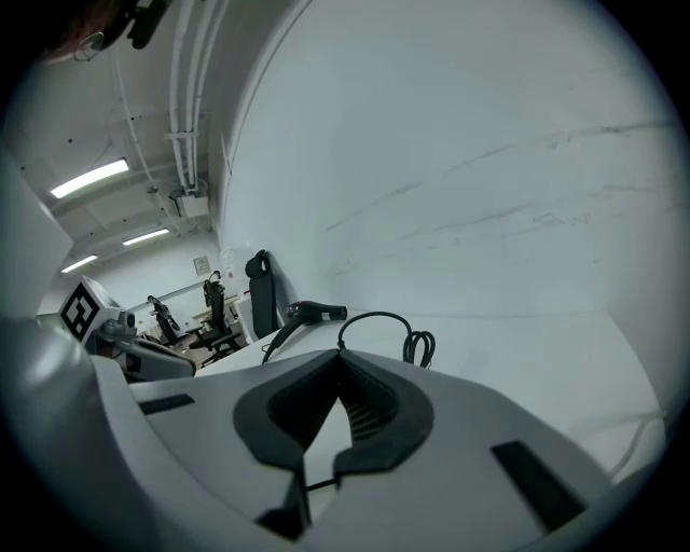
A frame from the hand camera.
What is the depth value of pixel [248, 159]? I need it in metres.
0.946 m
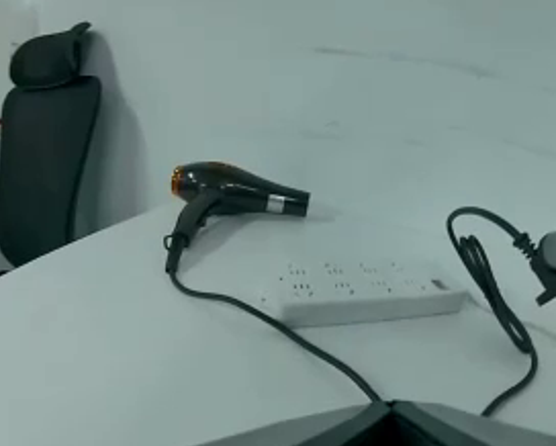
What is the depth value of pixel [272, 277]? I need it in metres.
0.348 m
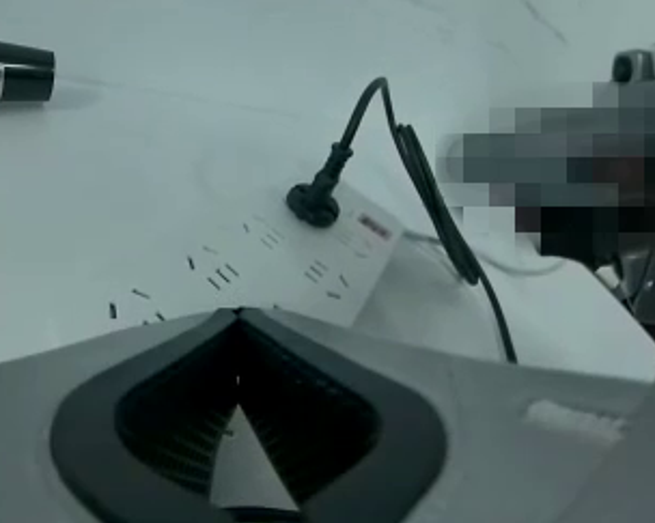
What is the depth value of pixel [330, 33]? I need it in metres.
0.339 m
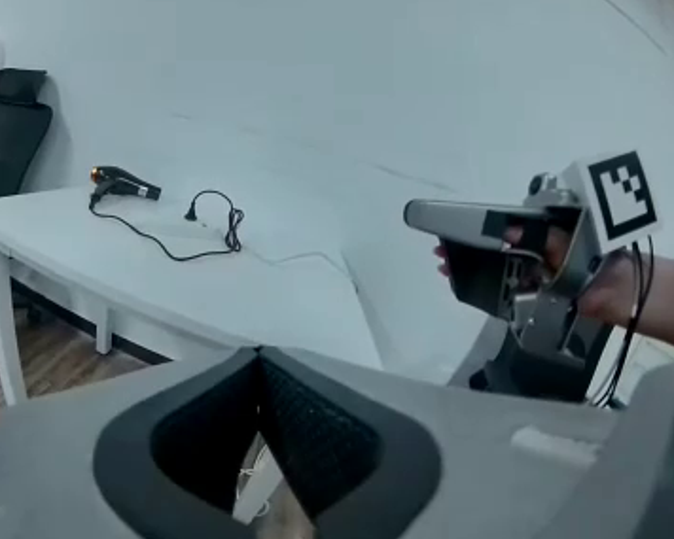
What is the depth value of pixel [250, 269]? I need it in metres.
0.615 m
